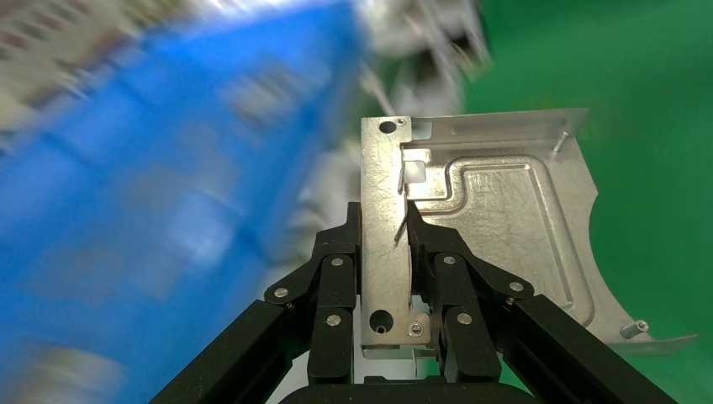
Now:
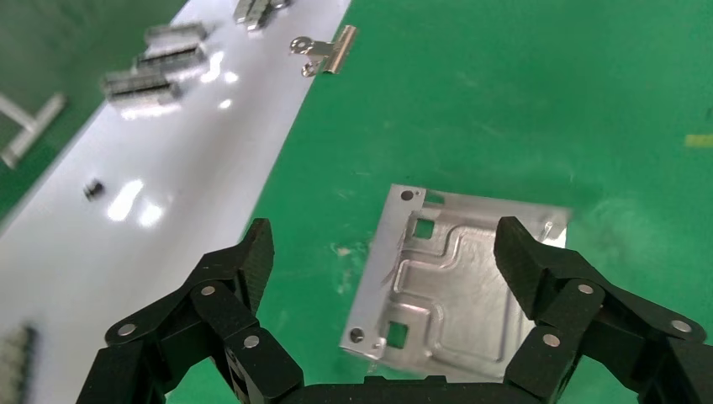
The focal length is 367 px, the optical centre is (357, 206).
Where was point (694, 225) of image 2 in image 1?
out of view
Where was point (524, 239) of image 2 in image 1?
on the gripper
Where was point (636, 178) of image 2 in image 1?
out of view
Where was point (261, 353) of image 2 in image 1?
on the gripper
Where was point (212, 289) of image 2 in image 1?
on the gripper
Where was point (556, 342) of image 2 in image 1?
on the gripper
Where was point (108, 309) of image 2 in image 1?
out of view
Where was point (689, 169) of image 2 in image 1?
out of view
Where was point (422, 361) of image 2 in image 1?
out of view
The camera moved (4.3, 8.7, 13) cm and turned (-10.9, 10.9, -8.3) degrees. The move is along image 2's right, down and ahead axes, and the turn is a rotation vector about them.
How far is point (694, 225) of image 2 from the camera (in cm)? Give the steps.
In image 1: out of view, so can't triangulate
Depth by eye ≈ 20.8 cm
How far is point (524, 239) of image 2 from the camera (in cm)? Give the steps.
In image 1: it moves with the camera, so can't triangulate
Depth by eye ≈ 13.7 cm
